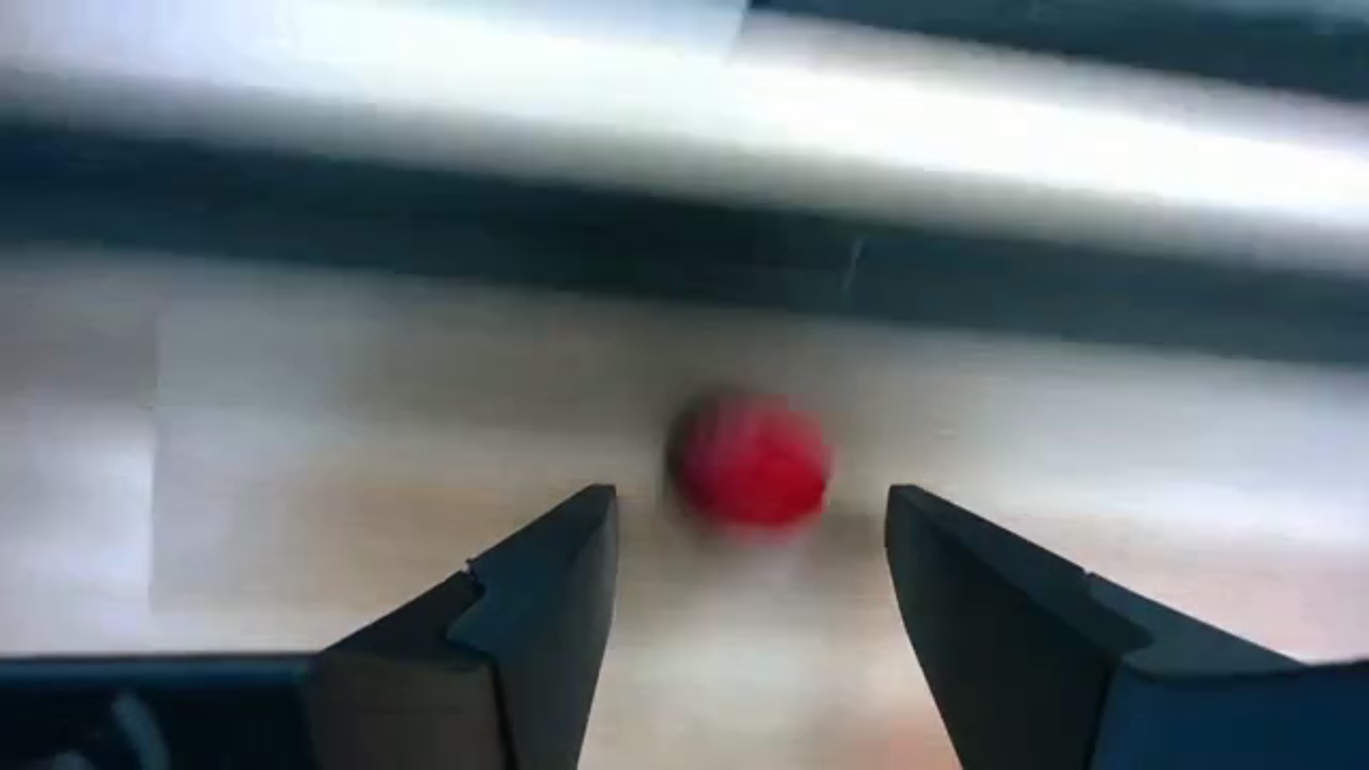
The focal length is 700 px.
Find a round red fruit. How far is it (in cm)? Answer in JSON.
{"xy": [749, 458], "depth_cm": 10.7}
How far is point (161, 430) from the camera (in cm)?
10.3
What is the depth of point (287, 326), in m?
0.103
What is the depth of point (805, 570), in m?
0.117
